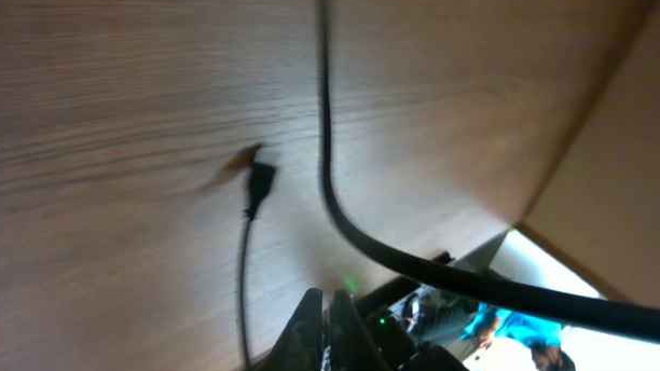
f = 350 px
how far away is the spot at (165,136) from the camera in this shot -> roughly 20.8 centimetres
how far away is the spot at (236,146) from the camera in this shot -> roughly 24.1 centimetres
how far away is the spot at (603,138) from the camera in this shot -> roughly 69.1 centimetres
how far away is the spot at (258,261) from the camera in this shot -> roughly 32.6 centimetres
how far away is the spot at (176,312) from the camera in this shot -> roughly 29.9 centimetres
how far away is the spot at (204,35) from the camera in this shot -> roughly 18.9 centimetres
